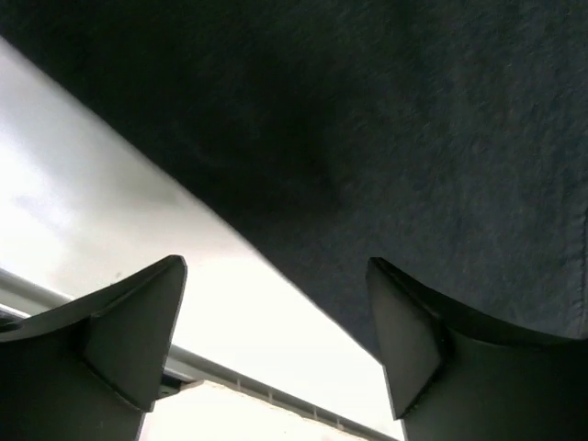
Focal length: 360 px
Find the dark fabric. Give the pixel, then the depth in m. (413, 138), 0.145 m
